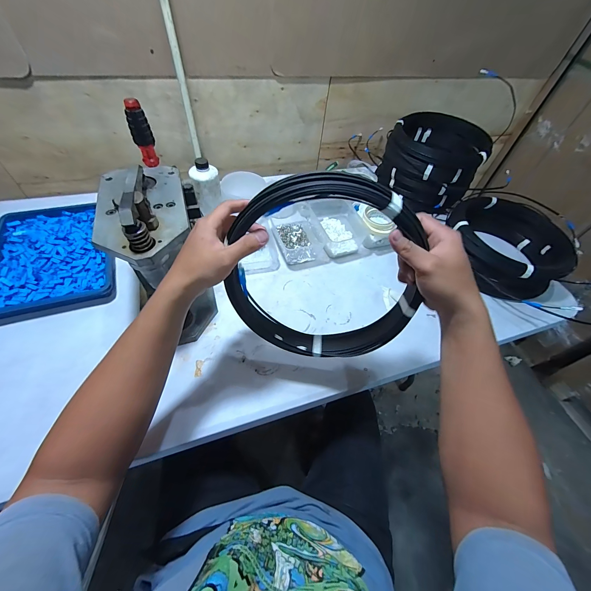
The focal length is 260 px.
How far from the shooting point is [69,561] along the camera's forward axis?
212 millimetres

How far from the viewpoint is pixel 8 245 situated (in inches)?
23.41

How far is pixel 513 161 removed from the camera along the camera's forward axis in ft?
4.090

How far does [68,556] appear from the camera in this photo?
0.214m

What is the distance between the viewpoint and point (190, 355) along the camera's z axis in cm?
51.7

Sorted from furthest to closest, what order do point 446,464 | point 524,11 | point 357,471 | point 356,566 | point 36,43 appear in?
1. point 524,11
2. point 36,43
3. point 357,471
4. point 356,566
5. point 446,464

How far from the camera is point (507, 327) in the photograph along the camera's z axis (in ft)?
2.015

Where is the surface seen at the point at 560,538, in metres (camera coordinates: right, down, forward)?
(0.958, 0.879, 0.957)

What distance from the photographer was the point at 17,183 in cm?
79.9

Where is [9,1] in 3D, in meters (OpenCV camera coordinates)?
(-0.597, -0.612, 0.552)

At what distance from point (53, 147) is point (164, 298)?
0.818 m

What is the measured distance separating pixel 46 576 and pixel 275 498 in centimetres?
34.9

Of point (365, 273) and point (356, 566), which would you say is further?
point (365, 273)

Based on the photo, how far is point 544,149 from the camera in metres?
1.125

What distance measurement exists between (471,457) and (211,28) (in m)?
1.018

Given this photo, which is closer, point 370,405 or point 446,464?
point 446,464

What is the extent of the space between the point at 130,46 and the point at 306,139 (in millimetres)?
559

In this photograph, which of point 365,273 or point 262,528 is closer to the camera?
point 262,528

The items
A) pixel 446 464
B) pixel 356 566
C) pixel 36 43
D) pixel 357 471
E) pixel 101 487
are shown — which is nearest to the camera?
pixel 101 487

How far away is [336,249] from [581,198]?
3.586ft

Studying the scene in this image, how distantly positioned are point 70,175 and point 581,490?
87.94 inches

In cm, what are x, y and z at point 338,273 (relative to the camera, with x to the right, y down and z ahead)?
(11.1, -5.8, 68.4)

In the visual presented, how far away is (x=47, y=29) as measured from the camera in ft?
1.948
